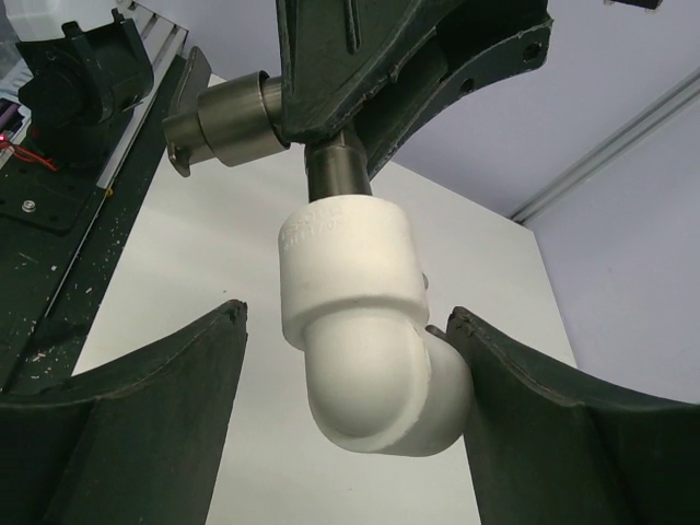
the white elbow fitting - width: 30 mm
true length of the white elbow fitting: 64 mm
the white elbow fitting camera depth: 88 mm
